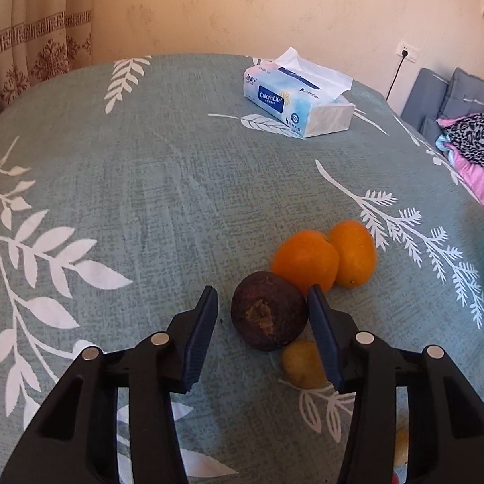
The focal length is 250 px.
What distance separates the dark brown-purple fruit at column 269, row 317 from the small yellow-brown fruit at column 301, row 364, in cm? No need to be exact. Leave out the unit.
3
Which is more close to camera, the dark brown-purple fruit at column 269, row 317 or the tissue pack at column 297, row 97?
dark brown-purple fruit
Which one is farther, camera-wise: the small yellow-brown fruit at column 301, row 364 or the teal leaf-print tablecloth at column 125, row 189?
teal leaf-print tablecloth
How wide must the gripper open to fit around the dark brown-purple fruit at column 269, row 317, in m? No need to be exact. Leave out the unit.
0.04
